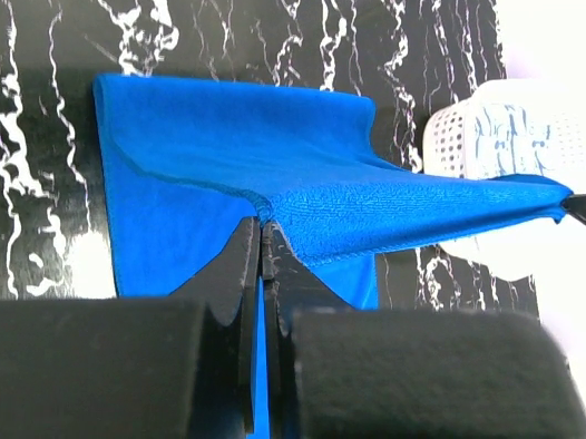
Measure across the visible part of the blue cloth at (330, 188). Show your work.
True span ≈ 20.2 cm
Endpoints: (326, 281), (335, 93)
Span in pixels = √((335 − 326)² + (281 − 93)²) = 188 px
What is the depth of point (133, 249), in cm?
35.6
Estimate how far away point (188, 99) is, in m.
0.380
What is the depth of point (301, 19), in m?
0.472
